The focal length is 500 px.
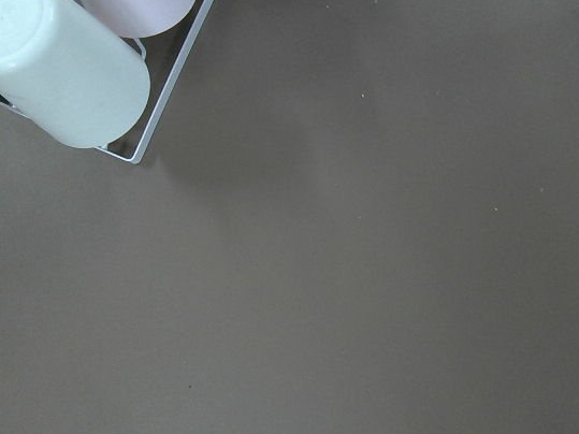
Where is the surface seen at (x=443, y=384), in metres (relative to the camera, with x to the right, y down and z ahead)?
(0.119, 0.129, 0.381)

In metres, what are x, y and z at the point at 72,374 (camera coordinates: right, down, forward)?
(-0.168, 0.122, 0.393)

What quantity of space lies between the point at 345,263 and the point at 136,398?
0.192 m

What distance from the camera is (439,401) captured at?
14.96 inches

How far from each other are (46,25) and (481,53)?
0.308 metres

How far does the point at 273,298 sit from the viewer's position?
1.276 ft

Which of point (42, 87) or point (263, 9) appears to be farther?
point (263, 9)

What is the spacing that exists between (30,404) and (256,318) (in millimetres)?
187

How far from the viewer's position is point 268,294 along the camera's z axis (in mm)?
389

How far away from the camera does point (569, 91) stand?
387mm

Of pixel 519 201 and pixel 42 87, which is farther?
pixel 519 201

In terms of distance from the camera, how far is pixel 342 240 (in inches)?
15.31

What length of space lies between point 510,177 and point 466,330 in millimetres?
124

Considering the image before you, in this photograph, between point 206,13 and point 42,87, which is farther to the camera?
point 206,13

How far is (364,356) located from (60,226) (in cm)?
25.8

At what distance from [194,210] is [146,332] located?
102 millimetres

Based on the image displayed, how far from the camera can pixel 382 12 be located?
0.395 meters

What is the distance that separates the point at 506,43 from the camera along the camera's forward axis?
0.390 meters

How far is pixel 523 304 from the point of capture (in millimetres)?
381

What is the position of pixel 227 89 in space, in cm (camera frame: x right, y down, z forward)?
(-4.9, -10.1, 39.8)

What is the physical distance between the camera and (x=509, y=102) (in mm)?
388
